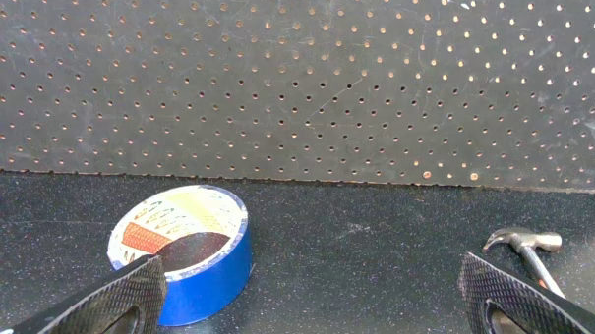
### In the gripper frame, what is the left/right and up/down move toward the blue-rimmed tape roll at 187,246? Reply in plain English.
It's 10.8 centimeters left and 11.8 centimeters down in the gripper's frame.

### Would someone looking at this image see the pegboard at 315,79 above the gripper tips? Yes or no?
Yes.

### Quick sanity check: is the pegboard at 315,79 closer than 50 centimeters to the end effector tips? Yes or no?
Yes

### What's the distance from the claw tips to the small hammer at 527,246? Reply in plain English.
About 24.7 centimeters.

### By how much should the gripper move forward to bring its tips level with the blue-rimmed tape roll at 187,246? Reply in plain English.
Approximately 12.9 centimeters.

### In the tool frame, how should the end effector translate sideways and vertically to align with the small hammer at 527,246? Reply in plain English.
Aligning the claw with the small hammer at 527,246 in the tool frame takes 17.6 centimeters right and 11.5 centimeters down.

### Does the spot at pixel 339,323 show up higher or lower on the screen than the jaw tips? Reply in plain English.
In the photo, the spot at pixel 339,323 appears lower than the jaw tips.

